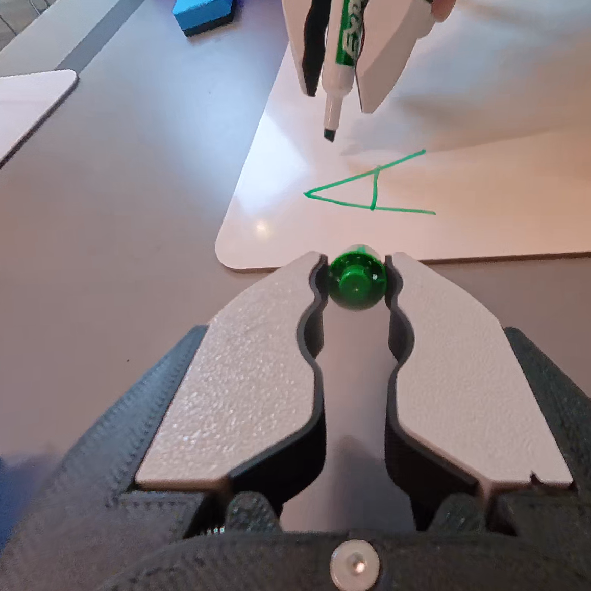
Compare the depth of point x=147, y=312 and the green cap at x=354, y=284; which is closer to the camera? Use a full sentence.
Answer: Measured from the camera, the closer of point x=147, y=312 and the green cap at x=354, y=284 is the green cap at x=354, y=284.
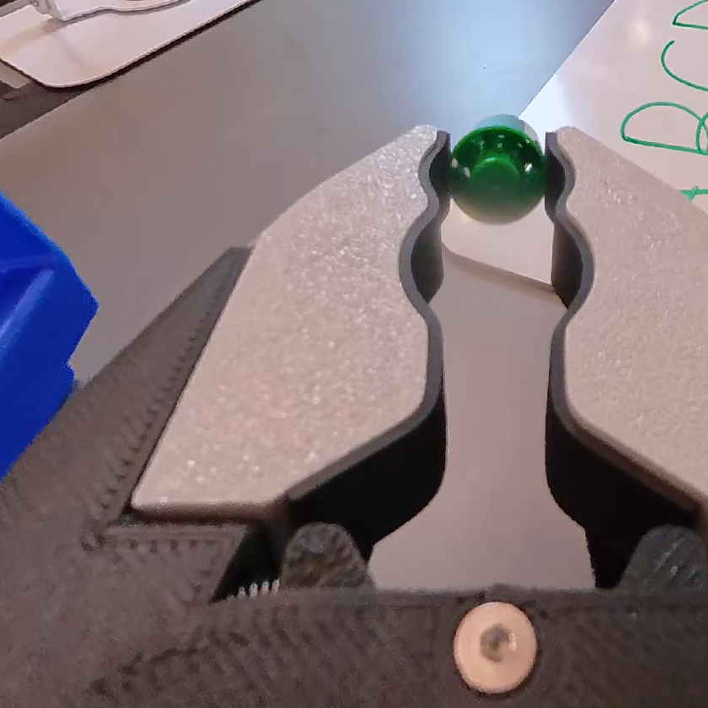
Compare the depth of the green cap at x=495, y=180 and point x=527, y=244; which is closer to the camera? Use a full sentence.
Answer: Measured from the camera, the closer of the green cap at x=495, y=180 and point x=527, y=244 is the green cap at x=495, y=180.
